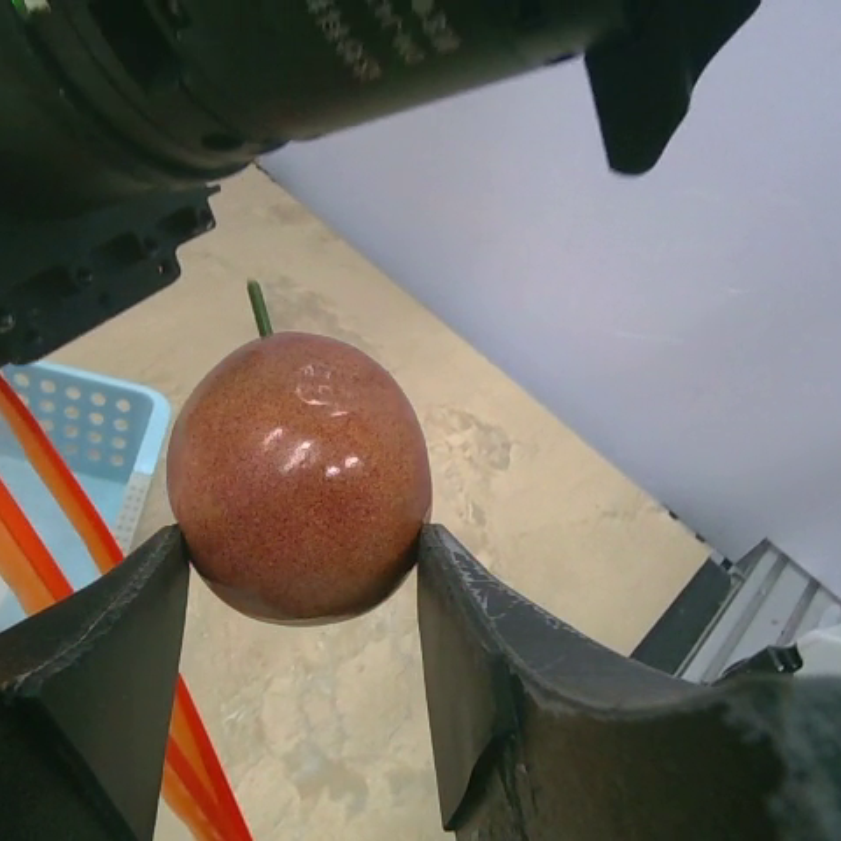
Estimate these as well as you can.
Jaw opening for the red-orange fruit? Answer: 52 millimetres
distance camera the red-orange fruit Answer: 122 millimetres
